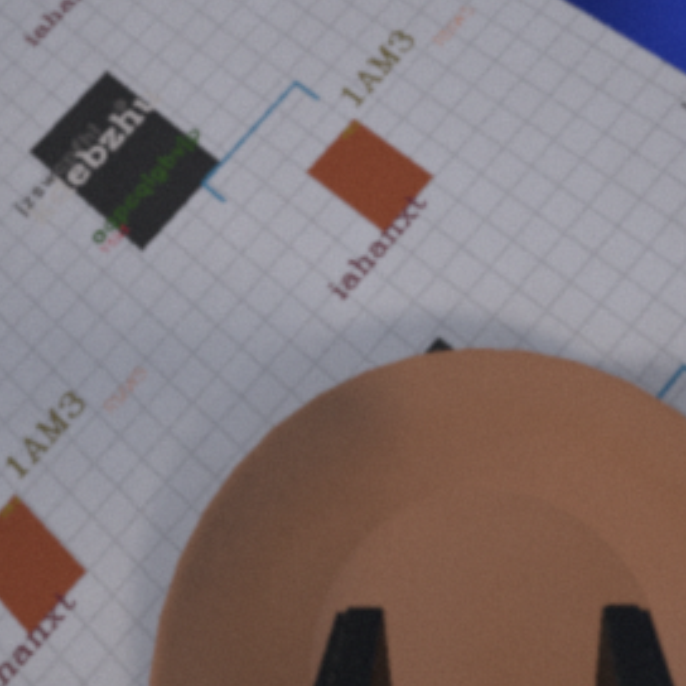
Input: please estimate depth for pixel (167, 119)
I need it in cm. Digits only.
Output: 30.3
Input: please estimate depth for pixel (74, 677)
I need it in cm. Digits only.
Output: 25.0
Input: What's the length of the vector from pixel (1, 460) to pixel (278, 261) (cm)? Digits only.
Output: 12.2
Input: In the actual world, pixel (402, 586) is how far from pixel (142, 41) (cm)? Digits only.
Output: 24.0
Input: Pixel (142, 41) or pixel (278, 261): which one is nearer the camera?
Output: pixel (278, 261)
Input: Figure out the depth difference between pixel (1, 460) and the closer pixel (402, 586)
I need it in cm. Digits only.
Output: 6.4
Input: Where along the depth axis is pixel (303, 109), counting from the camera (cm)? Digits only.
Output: 28.5
